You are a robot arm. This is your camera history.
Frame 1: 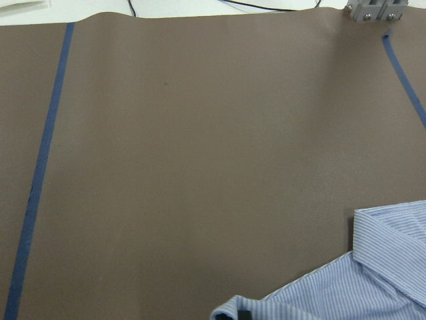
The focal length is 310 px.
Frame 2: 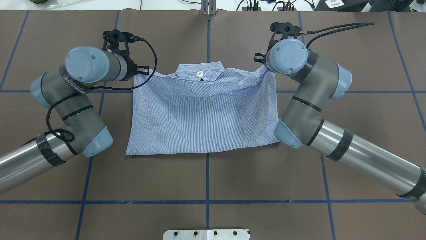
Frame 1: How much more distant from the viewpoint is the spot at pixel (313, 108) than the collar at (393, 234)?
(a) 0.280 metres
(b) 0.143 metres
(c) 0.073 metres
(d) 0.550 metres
(c) 0.073 metres
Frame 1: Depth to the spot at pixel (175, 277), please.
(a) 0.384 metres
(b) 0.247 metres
(b) 0.247 metres
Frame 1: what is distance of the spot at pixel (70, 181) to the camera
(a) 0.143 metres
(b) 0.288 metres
(b) 0.288 metres
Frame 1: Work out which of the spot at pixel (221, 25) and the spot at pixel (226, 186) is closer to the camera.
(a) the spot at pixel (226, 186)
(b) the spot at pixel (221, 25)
(a) the spot at pixel (226, 186)
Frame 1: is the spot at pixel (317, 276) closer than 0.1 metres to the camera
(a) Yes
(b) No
(b) No
